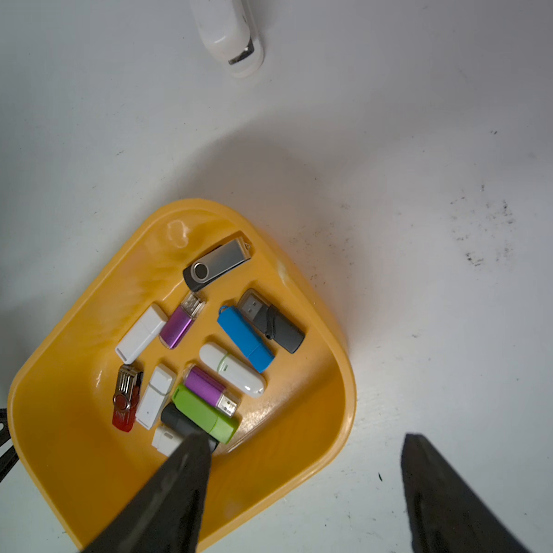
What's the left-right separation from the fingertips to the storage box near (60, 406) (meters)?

0.197 m left to line up with the storage box near (60, 406).

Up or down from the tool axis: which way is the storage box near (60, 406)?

For pointing at the storage box near (60, 406), the required vertical shift in the gripper's own frame is down.

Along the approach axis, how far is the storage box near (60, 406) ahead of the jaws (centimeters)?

Close to 12.0 cm.

